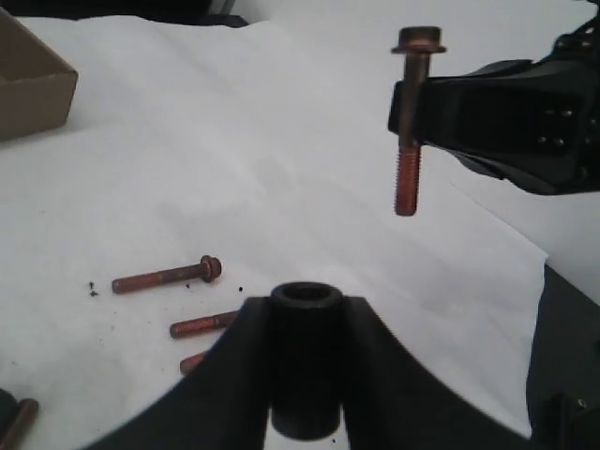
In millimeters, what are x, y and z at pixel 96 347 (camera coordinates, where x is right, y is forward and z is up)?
(-112, 255, -78)

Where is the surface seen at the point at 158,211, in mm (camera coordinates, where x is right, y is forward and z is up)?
(-109, 355, -5)

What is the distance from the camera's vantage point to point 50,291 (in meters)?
0.27

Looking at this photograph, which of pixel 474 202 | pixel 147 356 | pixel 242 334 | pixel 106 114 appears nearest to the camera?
pixel 242 334

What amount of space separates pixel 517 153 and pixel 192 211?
260 millimetres

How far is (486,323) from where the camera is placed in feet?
1.52

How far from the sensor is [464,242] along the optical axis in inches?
22.72

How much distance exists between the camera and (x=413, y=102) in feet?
0.64

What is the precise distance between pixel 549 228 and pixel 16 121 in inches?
26.02

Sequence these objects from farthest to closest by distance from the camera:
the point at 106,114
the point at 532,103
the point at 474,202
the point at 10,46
1. the point at 474,202
2. the point at 106,114
3. the point at 10,46
4. the point at 532,103

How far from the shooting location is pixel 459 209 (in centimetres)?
64.9

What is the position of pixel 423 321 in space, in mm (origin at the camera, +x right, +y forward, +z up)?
(110, 416, -104)

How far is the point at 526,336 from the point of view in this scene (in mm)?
485

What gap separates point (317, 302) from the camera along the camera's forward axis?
0.353ft

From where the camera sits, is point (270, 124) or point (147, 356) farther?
point (270, 124)

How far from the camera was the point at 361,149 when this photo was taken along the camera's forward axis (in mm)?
634

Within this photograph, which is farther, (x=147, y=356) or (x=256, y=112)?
(x=256, y=112)

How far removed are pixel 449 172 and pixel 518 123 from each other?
56.5cm

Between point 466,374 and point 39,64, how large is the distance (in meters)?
0.42

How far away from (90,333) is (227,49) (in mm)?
498

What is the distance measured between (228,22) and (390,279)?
0.54 meters

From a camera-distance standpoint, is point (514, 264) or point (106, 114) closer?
point (106, 114)

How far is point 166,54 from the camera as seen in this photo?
0.55 metres
